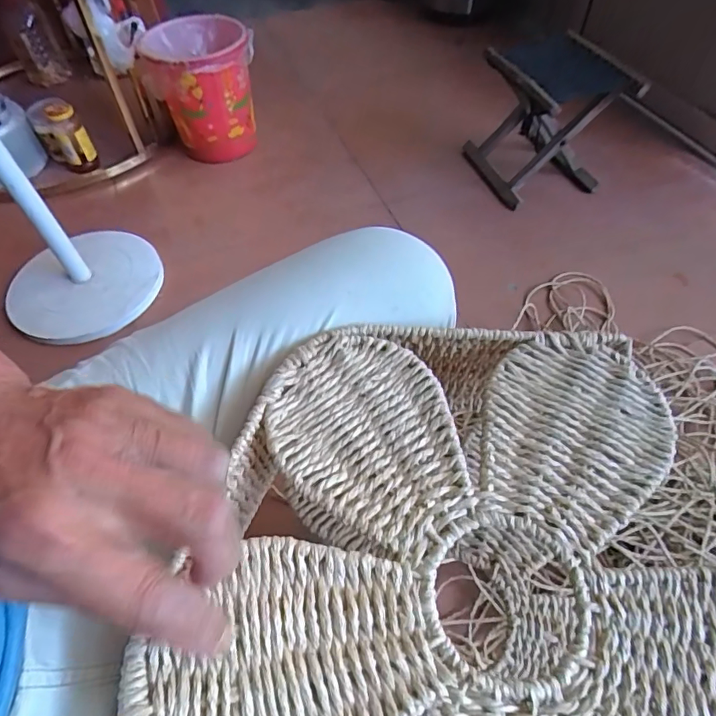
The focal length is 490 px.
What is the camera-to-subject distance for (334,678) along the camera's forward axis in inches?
9.04

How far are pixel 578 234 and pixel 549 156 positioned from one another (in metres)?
0.21

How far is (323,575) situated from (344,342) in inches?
5.56

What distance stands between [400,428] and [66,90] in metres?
1.77

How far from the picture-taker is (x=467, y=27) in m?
1.67

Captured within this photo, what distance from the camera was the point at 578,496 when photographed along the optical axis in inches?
11.03

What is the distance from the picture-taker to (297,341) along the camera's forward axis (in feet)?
1.08

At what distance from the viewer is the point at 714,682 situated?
0.766 feet

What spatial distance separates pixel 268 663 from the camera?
0.762 ft

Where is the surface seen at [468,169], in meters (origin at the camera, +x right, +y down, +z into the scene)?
(0.281, -0.479, 1.246)

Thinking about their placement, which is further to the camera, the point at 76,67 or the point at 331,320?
the point at 76,67

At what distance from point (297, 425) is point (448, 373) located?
0.14 meters

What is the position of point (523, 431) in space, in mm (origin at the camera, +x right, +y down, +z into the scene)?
(102, 45, 303)

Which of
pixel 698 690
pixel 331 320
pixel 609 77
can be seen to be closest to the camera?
pixel 698 690

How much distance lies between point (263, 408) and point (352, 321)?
8.6 cm

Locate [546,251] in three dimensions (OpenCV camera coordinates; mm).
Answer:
(483, -273, 1262)

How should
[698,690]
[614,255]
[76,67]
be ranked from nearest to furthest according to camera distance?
1. [698,690]
2. [614,255]
3. [76,67]

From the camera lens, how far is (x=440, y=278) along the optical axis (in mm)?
359

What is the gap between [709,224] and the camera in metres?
1.19

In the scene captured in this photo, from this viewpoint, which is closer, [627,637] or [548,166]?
[627,637]

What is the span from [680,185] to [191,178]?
47.77 inches

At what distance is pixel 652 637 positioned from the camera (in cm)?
24.5

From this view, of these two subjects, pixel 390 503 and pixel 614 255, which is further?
pixel 614 255
